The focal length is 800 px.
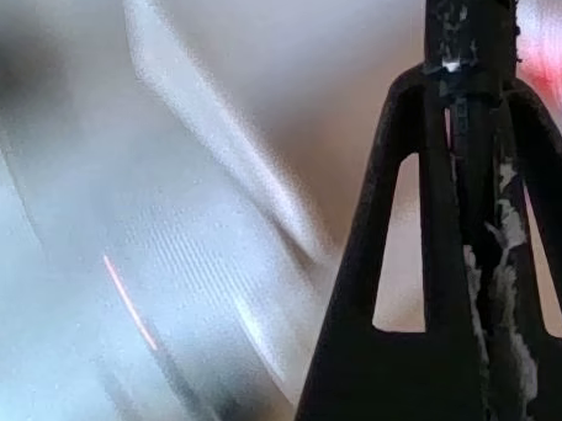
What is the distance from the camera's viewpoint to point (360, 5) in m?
0.567

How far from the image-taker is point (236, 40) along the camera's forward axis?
54.7 cm

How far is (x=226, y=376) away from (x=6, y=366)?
0.483 feet

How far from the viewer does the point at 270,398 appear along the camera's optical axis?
436 mm

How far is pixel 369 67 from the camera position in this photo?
536 mm

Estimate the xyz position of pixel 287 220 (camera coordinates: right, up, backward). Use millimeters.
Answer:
(5, -5, -470)

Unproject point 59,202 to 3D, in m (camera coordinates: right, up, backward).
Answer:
(-0.145, 0.007, -0.561)

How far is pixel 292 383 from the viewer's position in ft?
1.434

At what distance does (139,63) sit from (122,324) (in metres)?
0.167

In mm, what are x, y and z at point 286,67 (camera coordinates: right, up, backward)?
(5, 103, -573)

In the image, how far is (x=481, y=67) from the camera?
107mm

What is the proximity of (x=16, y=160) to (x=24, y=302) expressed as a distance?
0.298ft

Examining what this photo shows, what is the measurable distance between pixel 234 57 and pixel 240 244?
150 mm

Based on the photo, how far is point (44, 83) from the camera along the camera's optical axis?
514 mm

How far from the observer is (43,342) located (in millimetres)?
507

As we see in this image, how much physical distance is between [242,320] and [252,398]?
42 millimetres

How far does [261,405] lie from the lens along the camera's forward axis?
1.430 feet
